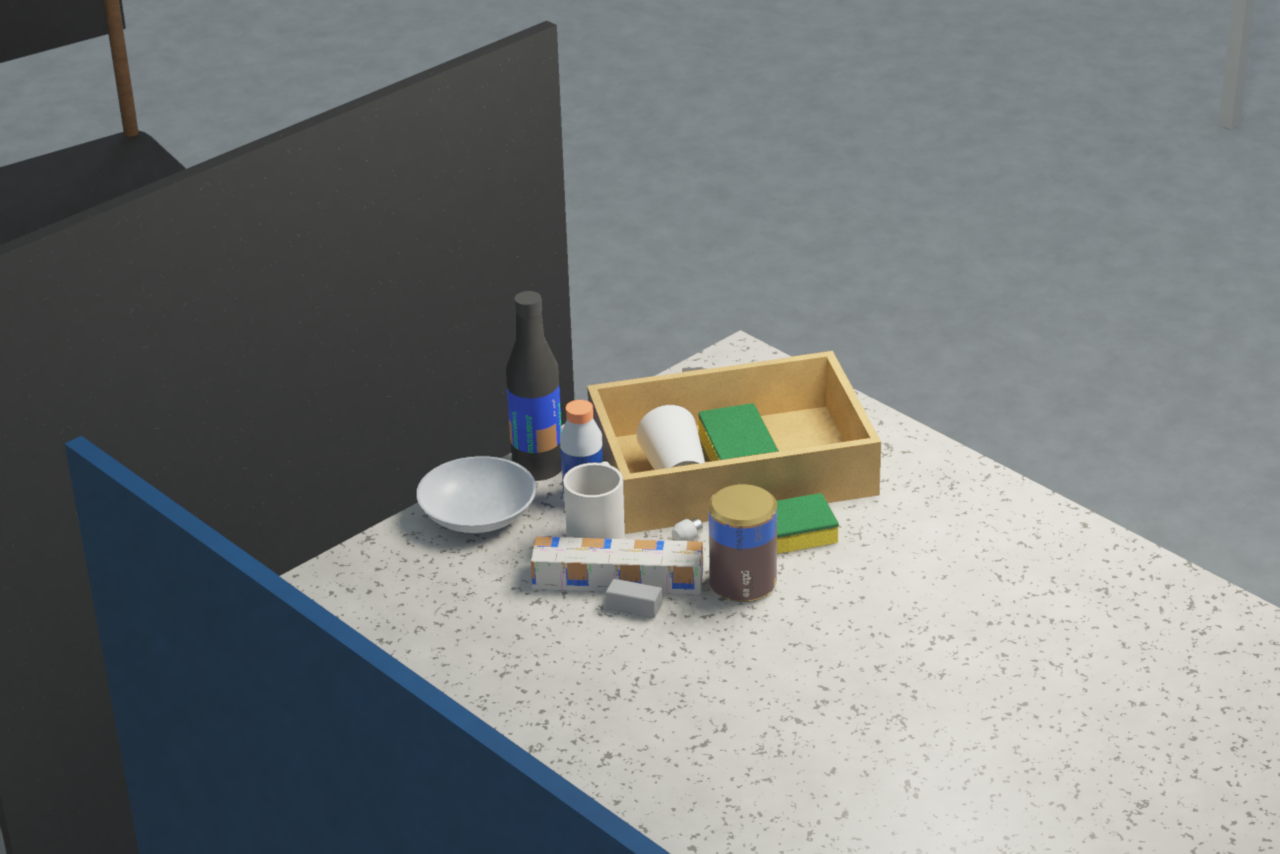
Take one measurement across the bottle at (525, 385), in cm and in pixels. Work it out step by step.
True span ≈ 5.8 cm
Endpoints: (507, 387), (558, 384)
Span in pixels = √((558 − 507)² + (387 − 384)²) = 51 px
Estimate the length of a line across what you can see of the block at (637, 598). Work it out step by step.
True span ≈ 6.1 cm
Endpoints: (606, 593), (661, 603)
Span in pixels = √((661 − 606)² + (603 − 593)²) = 56 px
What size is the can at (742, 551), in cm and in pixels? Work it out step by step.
True span ≈ 12.6 cm
Endpoints: (742, 485), (742, 601)
Span in pixels = 601 − 485 = 116 px
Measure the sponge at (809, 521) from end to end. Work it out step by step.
True span ≈ 6.6 cm
Endpoints: (777, 527), (834, 517)
Span in pixels = √((834 − 777)² + (527 − 517)²) = 58 px
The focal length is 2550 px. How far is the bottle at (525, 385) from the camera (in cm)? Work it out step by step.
Depth = focal length × true span / span in pixels = 2550 × 5.8 / 51 = 290.0 cm
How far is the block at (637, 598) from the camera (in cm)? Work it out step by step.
Depth = focal length × true span / span in pixels = 2550 × 6.1 / 56 = 277.8 cm
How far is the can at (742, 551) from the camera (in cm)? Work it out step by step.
Depth = focal length × true span / span in pixels = 2550 × 12.6 / 116 = 277.0 cm
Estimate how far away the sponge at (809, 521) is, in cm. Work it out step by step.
Depth = focal length × true span / span in pixels = 2550 × 6.6 / 58 = 290.2 cm
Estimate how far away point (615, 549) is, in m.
2.796
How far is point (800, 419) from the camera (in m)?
3.065
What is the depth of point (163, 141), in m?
5.733
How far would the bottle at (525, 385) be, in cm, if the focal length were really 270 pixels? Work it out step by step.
Depth = focal length × true span / span in pixels = 270 × 5.8 / 51 = 30.7 cm
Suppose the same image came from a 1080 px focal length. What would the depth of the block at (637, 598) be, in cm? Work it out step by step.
Depth = focal length × true span / span in pixels = 1080 × 6.1 / 56 = 117.6 cm
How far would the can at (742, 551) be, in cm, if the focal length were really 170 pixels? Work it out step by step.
Depth = focal length × true span / span in pixels = 170 × 12.6 / 116 = 18.5 cm
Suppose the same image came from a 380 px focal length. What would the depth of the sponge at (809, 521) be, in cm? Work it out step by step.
Depth = focal length × true span / span in pixels = 380 × 6.6 / 58 = 43.2 cm
